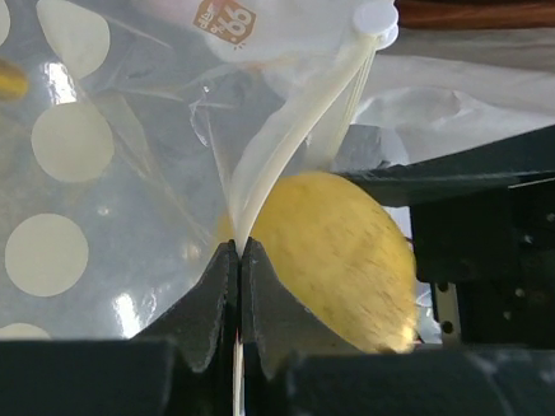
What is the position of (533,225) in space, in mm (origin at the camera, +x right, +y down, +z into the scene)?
(112, 8, 226)

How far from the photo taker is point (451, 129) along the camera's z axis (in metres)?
0.508

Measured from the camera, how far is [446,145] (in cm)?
50.6

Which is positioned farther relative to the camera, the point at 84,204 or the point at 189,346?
the point at 84,204

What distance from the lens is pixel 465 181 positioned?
0.676 feet

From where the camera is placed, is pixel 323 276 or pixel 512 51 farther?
pixel 512 51

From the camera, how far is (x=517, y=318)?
0.741 feet

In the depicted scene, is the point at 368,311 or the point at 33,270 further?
the point at 33,270

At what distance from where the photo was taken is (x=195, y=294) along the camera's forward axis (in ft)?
0.331

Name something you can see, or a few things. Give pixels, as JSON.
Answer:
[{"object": "clear dotted zip-top bag", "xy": [47, 135]}]

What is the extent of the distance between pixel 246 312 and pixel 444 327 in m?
0.180

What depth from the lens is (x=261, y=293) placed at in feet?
0.336

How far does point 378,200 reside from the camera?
0.225 metres

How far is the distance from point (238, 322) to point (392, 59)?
0.546 m

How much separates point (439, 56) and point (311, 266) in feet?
1.693

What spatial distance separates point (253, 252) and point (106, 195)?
0.085 m

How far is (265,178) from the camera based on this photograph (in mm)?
145

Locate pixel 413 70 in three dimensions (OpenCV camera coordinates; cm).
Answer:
(15.3, -15.6, 56.8)
